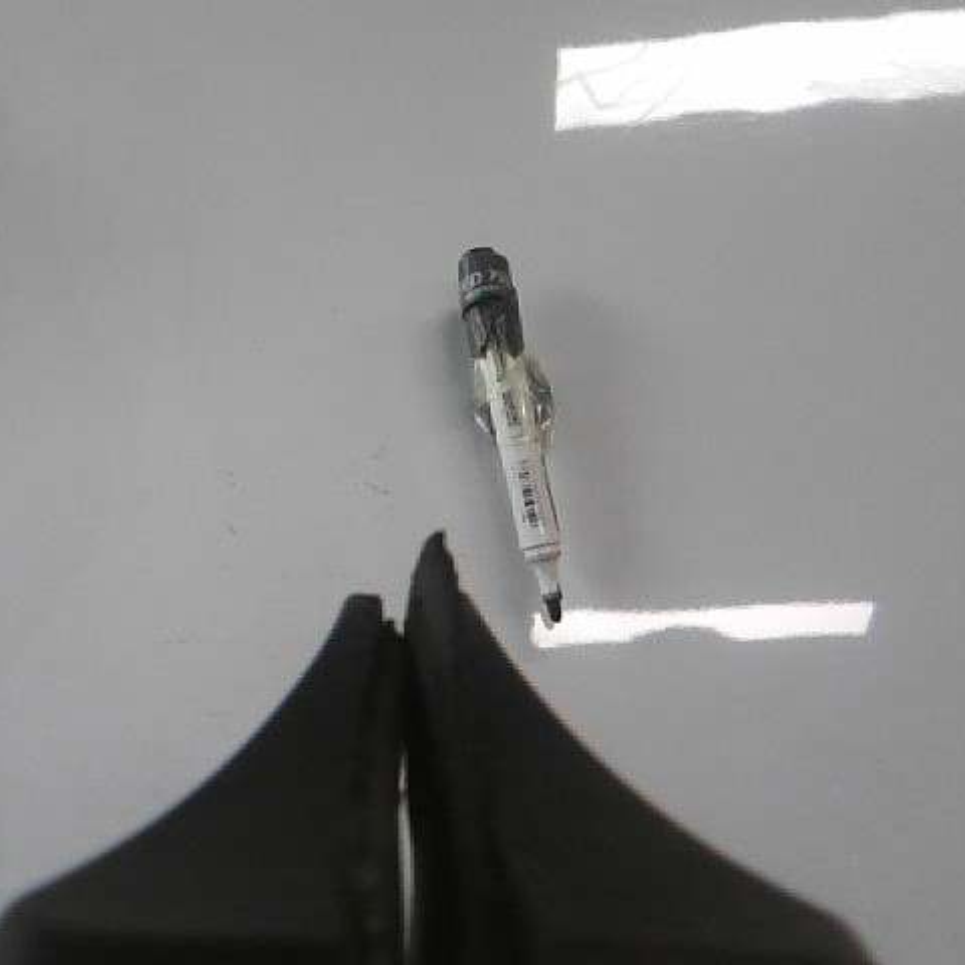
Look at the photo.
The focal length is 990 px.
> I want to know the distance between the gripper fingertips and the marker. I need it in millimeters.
243 millimetres
